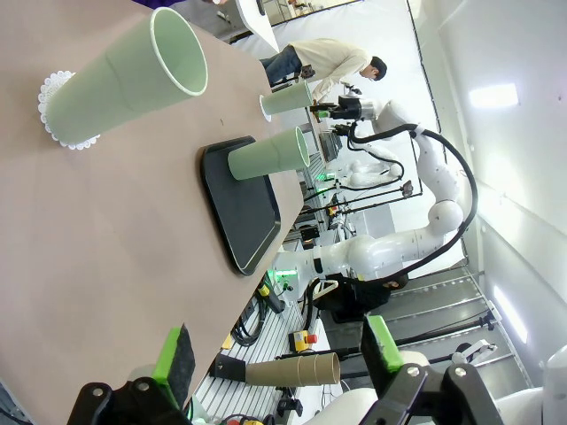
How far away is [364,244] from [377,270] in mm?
106

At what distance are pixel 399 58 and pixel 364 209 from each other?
1868 millimetres

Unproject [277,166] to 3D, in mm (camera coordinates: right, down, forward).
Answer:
(-9, -99, 632)

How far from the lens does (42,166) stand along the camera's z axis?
0.246 meters

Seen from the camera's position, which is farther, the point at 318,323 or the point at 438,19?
the point at 438,19

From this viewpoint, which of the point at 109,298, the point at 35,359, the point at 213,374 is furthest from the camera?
the point at 213,374

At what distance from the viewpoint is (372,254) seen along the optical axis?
3.471ft

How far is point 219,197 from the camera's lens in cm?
59.1

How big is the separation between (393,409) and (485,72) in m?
3.862

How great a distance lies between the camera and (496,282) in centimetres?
362.4

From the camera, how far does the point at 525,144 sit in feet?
8.184

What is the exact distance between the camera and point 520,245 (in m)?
2.949

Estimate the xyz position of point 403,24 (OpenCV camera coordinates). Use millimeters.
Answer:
(1411, -2238, 3080)

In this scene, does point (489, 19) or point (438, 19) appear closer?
point (489, 19)

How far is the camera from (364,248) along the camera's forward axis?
1.074m

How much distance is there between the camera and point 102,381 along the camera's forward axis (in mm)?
256

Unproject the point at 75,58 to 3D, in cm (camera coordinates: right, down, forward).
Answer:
(-24.8, -19.0, 29.5)

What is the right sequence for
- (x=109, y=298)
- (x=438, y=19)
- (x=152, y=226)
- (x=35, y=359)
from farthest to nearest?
(x=438, y=19), (x=152, y=226), (x=109, y=298), (x=35, y=359)

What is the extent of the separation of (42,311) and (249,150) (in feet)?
1.635

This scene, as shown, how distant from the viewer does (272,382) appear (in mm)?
776

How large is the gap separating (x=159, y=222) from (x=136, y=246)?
60 millimetres

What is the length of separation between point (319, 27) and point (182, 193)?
11.288ft
